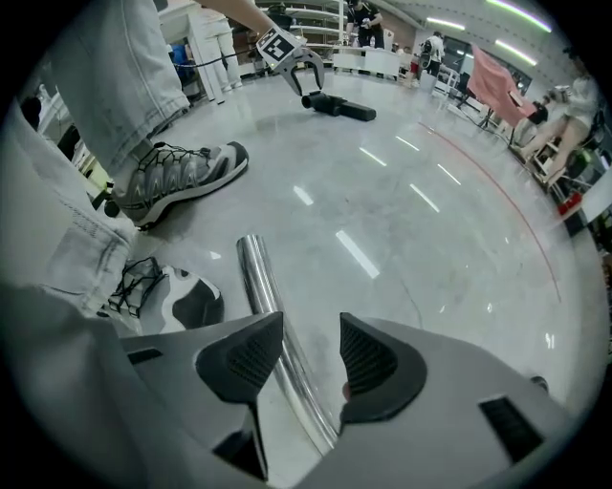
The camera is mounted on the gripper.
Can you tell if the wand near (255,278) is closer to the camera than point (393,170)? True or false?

true

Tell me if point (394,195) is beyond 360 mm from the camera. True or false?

false

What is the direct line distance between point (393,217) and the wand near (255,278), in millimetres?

200 mm

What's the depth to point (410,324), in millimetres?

133 mm

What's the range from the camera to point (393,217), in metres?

0.194 m

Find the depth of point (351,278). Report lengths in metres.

0.161 m

